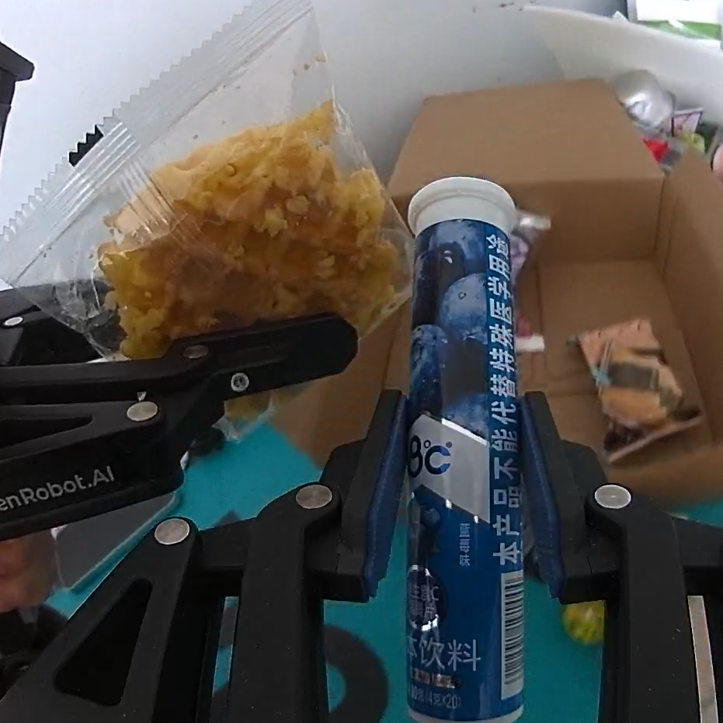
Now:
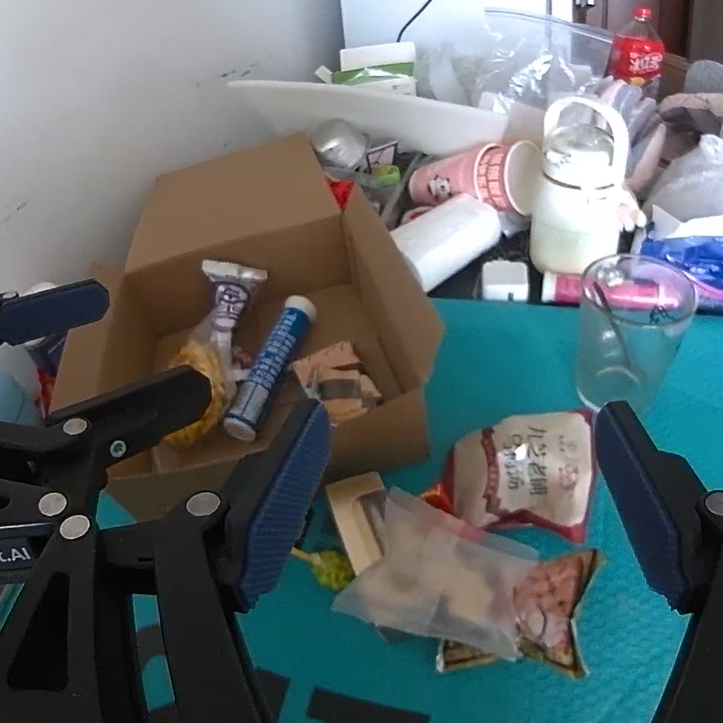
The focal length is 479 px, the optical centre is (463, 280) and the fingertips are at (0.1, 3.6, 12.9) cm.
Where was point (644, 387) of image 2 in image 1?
out of view
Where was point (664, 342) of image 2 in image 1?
out of view
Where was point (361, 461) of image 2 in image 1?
[666, 489]
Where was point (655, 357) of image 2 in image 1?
out of view
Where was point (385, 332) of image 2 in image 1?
[704, 328]
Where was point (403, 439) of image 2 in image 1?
[722, 473]
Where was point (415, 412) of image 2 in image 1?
out of view
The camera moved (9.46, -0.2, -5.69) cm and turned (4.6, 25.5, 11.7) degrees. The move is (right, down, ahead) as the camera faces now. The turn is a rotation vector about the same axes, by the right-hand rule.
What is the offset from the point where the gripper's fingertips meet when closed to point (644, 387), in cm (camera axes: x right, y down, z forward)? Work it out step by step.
Match in image 1: out of view, so can't triangulate
Depth: about 33.3 cm
Right of the camera: about 13.5 cm
Down from the camera: about 8.0 cm
From the fingertips = (right, down, depth) - fingertips = (13.5, 8.0, 33.3) - (0.1, 3.6, 12.9) = (13.4, 4.4, 20.4) cm
Is that point where the fingertips would close? no
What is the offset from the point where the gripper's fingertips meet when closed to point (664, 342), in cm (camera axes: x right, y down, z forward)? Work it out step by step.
Match in image 1: out of view, so can't triangulate
Depth: about 30.0 cm
Right of the camera: about 13.5 cm
Down from the camera: about 4.1 cm
From the fingertips = (right, down, depth) - fingertips = (13.5, 4.1, 30.0) - (0.1, 3.6, 12.9) = (13.4, 0.5, 17.1) cm
Is that point where the fingertips would close? no
